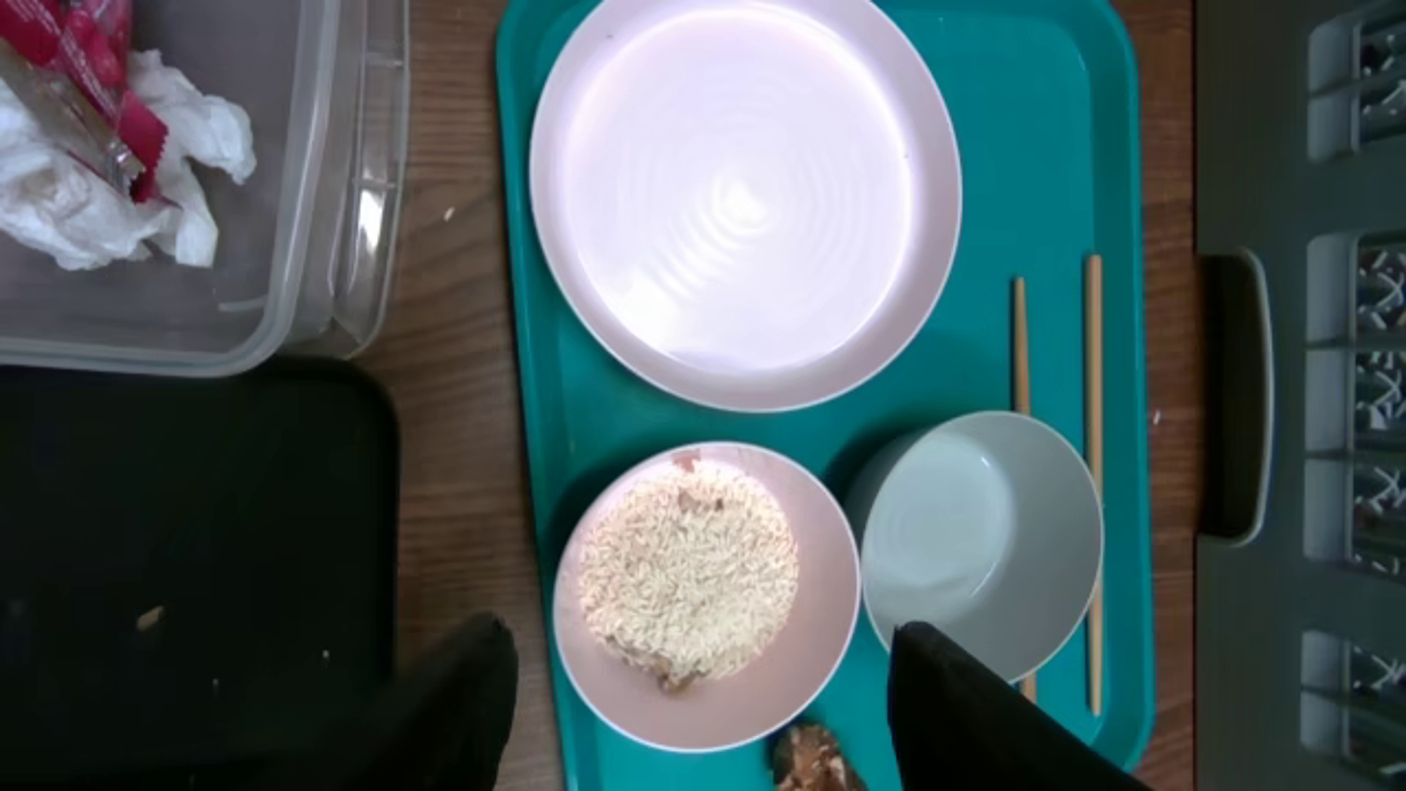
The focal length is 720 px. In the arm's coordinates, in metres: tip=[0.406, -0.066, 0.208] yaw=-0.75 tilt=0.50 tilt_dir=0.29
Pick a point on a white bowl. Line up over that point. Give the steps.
White bowl: at (726, 712)
Going straight down, the gripper lands at: (567, 460)
Gap right in the picture ≈ 0.062 m
Gap up in the picture ≈ -0.101 m
Picture right, in the arm's axes = (cos(yaw), sin(yaw)) = (cos(-0.75), sin(-0.75)) = (0.732, -0.682)
Picture up, in the arm's axes = (-sin(yaw), cos(yaw)) = (0.682, 0.732)
Move = gap right × picture right + gap up × picture up = 0.062 × (0.732, -0.682) + (-0.101) × (0.682, 0.732) = (-0.023, -0.116) m
Goal = tip + move = (0.406, -0.066) + (-0.023, -0.116) = (0.383, -0.182) m
Length of the move = √((-0.023)² + (-0.116)²) = 0.118 m
Lined up to begin with (within 0.02 m)? 0.118 ≥ 0.02, so no
